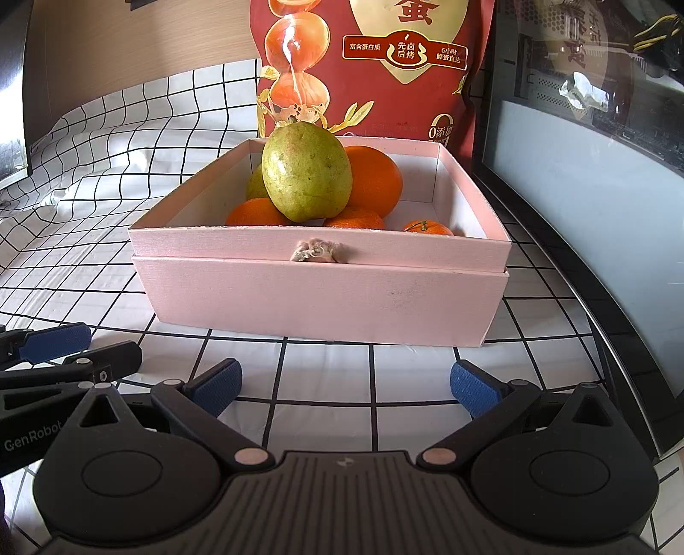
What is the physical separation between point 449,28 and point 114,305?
0.37 meters

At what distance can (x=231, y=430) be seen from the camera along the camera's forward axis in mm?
64

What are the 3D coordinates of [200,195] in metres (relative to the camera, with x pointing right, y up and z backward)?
(-0.106, 0.067, -0.210)

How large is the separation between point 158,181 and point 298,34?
254 mm

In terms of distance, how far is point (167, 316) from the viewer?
0.574 ft

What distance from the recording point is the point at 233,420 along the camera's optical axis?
0.13 metres

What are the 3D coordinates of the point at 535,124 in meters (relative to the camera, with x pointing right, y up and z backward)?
(0.165, 0.141, -0.212)

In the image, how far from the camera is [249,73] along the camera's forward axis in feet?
1.12

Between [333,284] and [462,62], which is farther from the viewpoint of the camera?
[462,62]

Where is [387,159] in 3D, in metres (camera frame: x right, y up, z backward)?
(0.034, 0.100, -0.236)

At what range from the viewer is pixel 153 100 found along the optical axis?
0.35 metres

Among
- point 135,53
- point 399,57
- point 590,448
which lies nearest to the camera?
point 590,448

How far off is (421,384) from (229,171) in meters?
0.23

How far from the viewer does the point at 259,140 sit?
0.29 meters

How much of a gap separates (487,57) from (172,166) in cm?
40.5

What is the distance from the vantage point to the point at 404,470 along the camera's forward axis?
0.170 ft

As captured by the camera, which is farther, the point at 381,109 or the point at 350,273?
the point at 381,109

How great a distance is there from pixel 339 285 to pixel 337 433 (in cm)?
6.8

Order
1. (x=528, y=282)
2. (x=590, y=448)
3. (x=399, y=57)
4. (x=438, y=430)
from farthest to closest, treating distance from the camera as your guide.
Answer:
(x=399, y=57), (x=528, y=282), (x=438, y=430), (x=590, y=448)

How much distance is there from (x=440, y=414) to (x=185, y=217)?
0.19m

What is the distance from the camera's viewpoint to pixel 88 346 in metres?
0.16

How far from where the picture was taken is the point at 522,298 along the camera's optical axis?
20.0 centimetres

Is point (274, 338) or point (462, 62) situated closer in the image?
point (274, 338)
